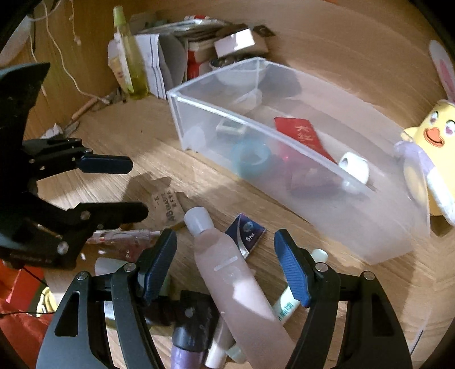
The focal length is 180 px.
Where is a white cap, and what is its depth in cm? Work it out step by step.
Position in the image: (198, 220)
Opposite edges: (186, 225), (209, 215)
Apparent span = √((209 - 186)² + (225 - 215)²) = 25 px
Physical span ≈ 2.0 cm
Distance = focal length · physical span / apparent span = 180 · 2.0 / 25 = 14.4 cm
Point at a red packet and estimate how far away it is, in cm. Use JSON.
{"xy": [297, 128], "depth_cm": 20.9}
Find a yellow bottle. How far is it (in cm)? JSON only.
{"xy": [131, 62], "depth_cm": 23.1}
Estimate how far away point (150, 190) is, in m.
0.17
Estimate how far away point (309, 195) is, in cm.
12.3
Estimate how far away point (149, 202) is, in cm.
16.6
